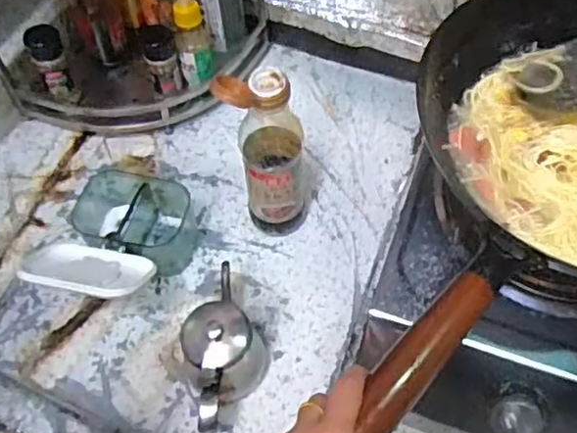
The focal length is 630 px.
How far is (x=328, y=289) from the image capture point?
27.36 inches

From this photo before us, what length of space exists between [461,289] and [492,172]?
0.554ft

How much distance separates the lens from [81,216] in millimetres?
709

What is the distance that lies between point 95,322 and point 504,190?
43.9 cm

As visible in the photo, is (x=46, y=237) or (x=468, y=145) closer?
(x=468, y=145)

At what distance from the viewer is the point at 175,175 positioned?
2.542ft

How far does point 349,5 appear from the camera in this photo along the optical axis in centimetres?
79.4

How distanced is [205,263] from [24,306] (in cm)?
19.4

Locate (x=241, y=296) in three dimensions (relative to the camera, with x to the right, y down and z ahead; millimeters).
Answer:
(-50, 86, 698)

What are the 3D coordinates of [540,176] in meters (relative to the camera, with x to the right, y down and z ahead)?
(0.218, -0.035, 0.527)

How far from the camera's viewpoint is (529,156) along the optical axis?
53.3 centimetres

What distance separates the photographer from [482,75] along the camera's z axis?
0.59m

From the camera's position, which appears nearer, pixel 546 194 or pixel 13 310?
pixel 546 194

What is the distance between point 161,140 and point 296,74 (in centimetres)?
20.5

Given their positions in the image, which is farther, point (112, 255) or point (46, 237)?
point (46, 237)

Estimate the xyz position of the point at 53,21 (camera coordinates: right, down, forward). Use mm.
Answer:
(-292, -245, 793)

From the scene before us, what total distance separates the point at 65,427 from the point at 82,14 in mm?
484

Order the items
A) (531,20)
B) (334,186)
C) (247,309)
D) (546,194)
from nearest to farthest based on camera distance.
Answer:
(546,194)
(531,20)
(247,309)
(334,186)

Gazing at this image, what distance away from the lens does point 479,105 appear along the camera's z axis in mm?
572

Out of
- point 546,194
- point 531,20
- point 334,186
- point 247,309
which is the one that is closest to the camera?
point 546,194

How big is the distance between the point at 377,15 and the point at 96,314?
1.612 feet

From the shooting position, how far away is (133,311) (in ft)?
2.25

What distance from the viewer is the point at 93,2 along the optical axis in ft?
2.53
